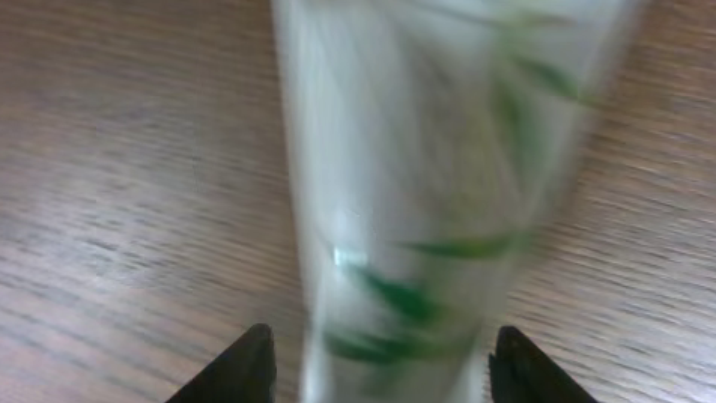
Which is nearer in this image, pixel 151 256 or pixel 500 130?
pixel 500 130

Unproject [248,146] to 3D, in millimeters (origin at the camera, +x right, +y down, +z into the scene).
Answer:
(-25, -13, 114)

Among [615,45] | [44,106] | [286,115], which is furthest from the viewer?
[44,106]

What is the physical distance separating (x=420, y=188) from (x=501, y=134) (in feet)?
0.066

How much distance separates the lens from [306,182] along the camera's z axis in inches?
4.36

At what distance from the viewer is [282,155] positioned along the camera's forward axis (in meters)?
0.112

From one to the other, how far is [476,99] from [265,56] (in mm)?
46

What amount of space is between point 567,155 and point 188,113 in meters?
0.085

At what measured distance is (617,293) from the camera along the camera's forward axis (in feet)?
0.321

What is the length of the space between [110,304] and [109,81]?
0.065 m

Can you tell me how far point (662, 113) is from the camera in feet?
0.277

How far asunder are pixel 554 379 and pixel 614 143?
4.5 centimetres

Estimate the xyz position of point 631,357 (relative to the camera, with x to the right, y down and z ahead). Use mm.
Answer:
(57, 33, 101)

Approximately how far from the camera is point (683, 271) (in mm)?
92

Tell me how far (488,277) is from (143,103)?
0.090 meters

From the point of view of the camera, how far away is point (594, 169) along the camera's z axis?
91mm

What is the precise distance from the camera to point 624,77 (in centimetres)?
8.4

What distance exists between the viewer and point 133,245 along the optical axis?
0.135m

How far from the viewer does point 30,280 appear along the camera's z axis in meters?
0.153

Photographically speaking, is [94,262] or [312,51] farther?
[94,262]

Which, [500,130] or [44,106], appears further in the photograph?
[44,106]

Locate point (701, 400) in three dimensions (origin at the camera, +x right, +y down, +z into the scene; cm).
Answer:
(7.1, 4.1, 9.9)

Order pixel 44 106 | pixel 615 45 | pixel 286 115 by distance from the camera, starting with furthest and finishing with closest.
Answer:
1. pixel 44 106
2. pixel 286 115
3. pixel 615 45
